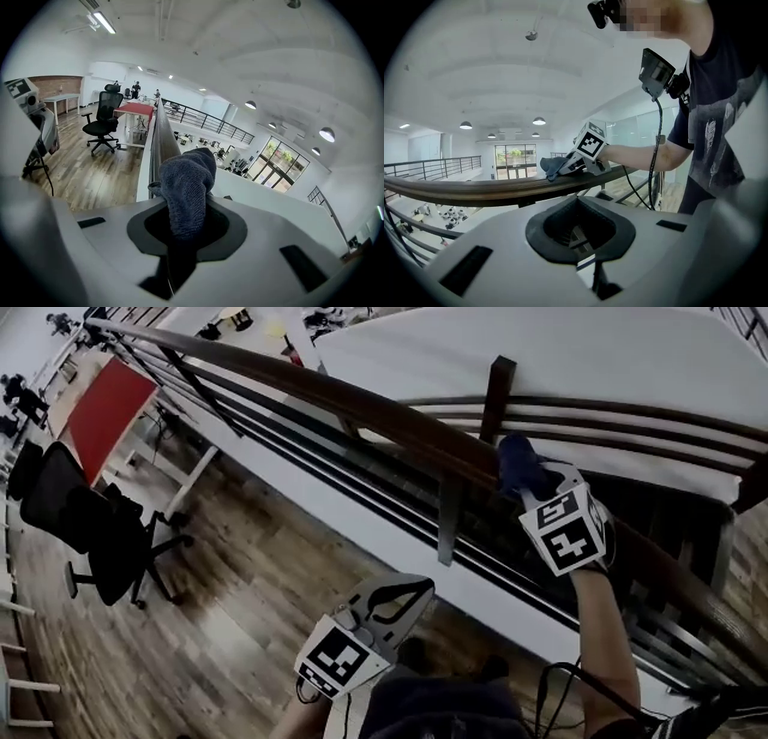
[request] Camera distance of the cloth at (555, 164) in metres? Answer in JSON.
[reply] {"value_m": 0.31}
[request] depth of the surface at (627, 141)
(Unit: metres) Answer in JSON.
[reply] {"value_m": 3.33}
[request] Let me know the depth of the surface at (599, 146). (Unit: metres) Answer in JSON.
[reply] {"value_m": 0.24}
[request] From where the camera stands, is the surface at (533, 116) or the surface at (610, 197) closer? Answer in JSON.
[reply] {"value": "surface at (610, 197)"}
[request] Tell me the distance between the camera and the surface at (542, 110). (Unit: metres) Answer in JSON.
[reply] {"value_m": 3.98}
